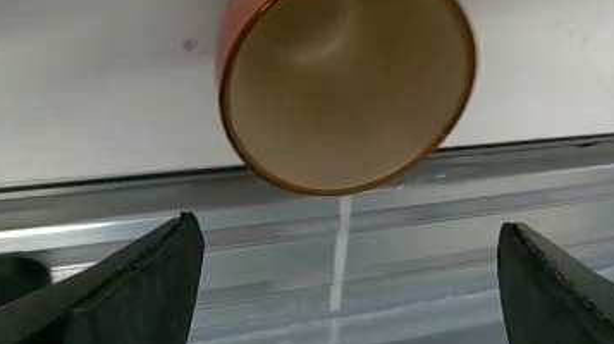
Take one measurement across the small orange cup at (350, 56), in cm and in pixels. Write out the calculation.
Physical size ~ 6.2 cm
Endpoints: (221, 109), (463, 11)
Size in pixels = sqrt((463 - 221)**2 + (109 - 11)**2) = 261 px
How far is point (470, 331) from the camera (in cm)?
32.7
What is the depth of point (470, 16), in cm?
22.8
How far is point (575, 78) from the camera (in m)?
0.26
